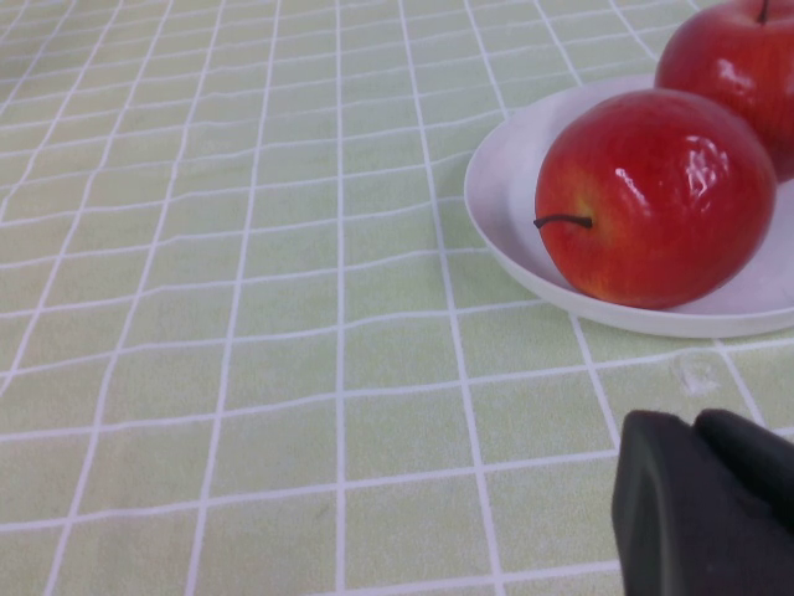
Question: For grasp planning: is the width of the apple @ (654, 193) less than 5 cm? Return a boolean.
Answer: false

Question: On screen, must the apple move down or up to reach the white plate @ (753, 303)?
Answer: down

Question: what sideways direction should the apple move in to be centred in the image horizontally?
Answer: left

